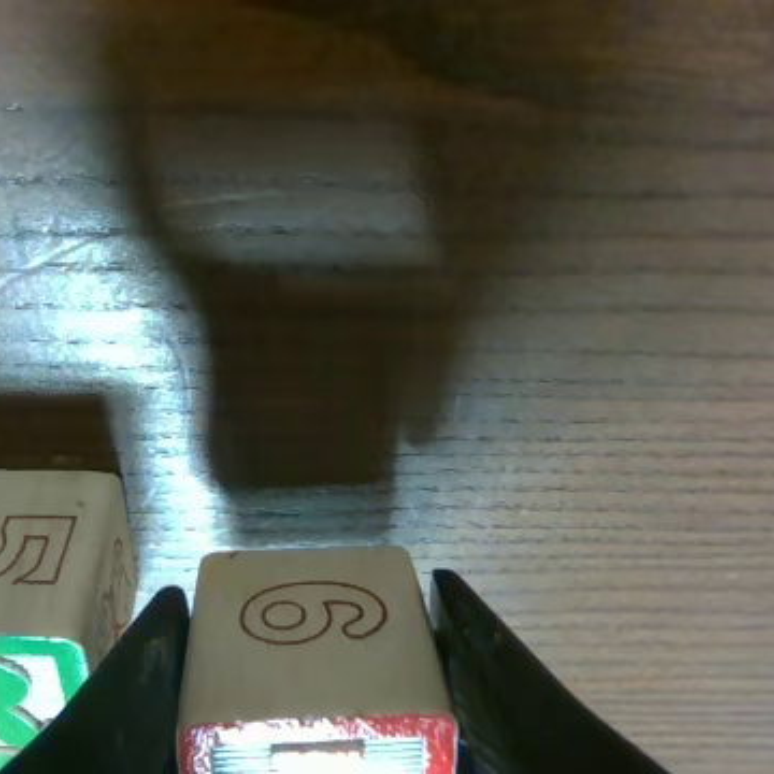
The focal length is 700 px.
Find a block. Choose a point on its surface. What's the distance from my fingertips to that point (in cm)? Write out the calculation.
Where the fingertips would meet: pixel (290, 639), depth ≈ 9.5 cm
Block: pixel (314, 691), depth ≈ 7.4 cm
Forward = object depth − fingertip depth = 7.4 − 9.5 = -2.1 cm
Right of the fingertips ≈ 0.3 cm
Down from the fingertips ≈ -0.2 cm
Distance = √(forward² + right² + down²) = √((-2.1)² + 0.3² + (-0.2)²) = 2.1 cm
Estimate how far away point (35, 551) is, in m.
0.09
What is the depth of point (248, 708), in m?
0.07
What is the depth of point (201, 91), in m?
0.08
